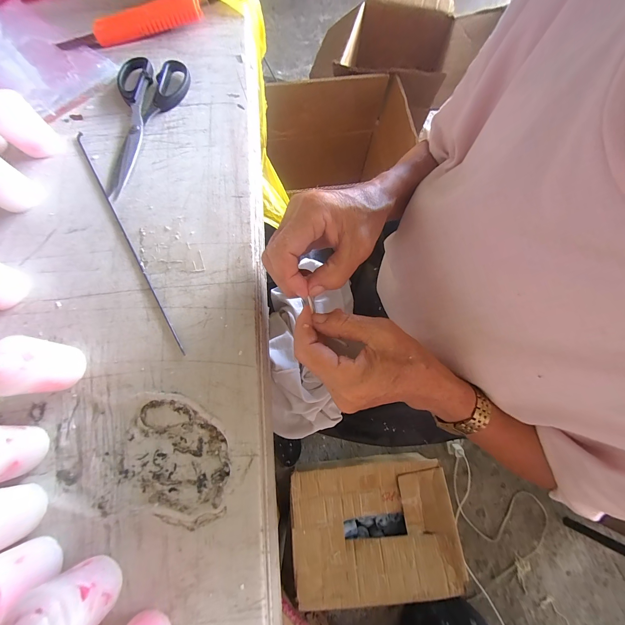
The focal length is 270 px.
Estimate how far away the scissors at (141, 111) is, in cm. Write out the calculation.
Opposite edges: (128, 60), (116, 201)
Actual size across the line of sight ≈ 14.5 cm
Apparent size = sqrt((128 - 116)^2 + (201 - 60)^2) = 142 px
Distance from the camera = focal length * actual size / apparent size = 270 * 14.5 / 142 = 27.6 cm
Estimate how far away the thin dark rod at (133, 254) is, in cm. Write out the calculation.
Opposite edges: (76, 134), (181, 353)
Actual size across the line of sight ≈ 22.2 cm
Apparent size = sqrt((181 - 76)^2 + (353 - 134)^2) = 243 px
Distance from the camera = focal length * actual size / apparent size = 270 * 22.2 / 243 = 24.7 cm
